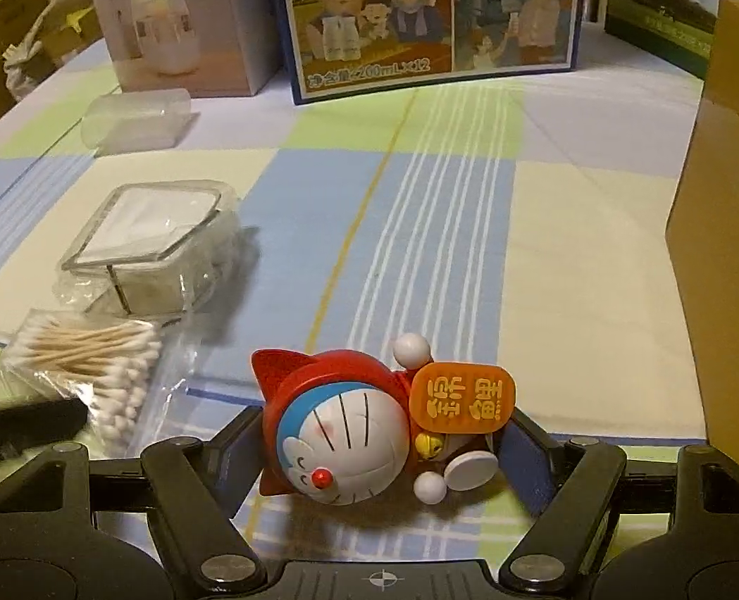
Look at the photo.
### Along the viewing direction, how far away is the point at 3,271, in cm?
about 26.5 cm

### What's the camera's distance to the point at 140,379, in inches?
about 7.7 in

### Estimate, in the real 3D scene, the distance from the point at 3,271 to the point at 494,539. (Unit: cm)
about 29.9 cm

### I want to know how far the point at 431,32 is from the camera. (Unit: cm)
about 32.7 cm

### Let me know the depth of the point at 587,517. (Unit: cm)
about 6.8 cm

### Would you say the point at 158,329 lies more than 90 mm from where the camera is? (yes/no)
yes

